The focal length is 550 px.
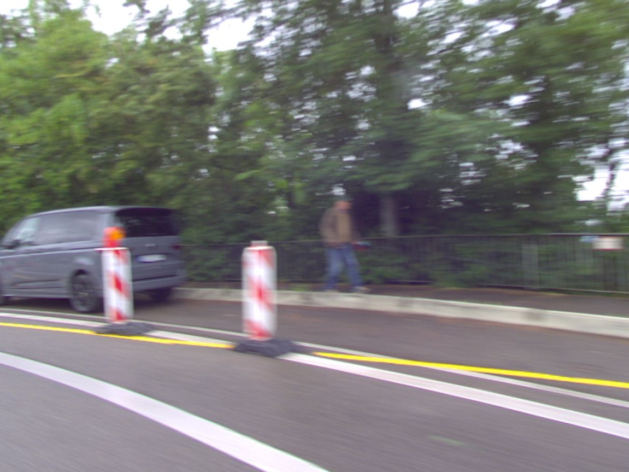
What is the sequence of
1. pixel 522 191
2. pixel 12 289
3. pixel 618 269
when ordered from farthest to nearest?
pixel 12 289, pixel 522 191, pixel 618 269

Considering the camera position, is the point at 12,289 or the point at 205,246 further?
the point at 205,246

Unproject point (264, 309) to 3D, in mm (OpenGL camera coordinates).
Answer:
(-903, -1287, -9838)

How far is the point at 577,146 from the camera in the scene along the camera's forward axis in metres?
9.12

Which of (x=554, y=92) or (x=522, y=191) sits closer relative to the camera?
(x=554, y=92)

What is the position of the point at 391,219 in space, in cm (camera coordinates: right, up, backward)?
(170, 36, -1204)

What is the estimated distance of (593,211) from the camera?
8850 mm

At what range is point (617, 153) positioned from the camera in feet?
39.5

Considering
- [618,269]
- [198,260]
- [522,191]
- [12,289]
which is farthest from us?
[198,260]

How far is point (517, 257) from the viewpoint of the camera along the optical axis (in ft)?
32.2

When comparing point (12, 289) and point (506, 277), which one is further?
point (12, 289)

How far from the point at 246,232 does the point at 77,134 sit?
20.3 ft

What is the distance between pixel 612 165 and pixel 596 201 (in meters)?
2.95

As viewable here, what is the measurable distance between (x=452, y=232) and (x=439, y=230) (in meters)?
0.30

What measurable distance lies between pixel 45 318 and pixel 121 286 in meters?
3.34

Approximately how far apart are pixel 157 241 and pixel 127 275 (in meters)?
2.54

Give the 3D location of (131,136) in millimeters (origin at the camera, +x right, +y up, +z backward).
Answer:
(-5125, 2712, -15211)

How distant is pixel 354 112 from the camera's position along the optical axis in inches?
368

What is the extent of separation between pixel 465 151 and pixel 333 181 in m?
3.64

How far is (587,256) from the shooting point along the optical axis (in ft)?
31.5

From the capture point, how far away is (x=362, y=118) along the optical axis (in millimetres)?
9080

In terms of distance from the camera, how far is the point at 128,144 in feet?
51.2

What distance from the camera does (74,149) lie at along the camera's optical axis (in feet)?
55.6
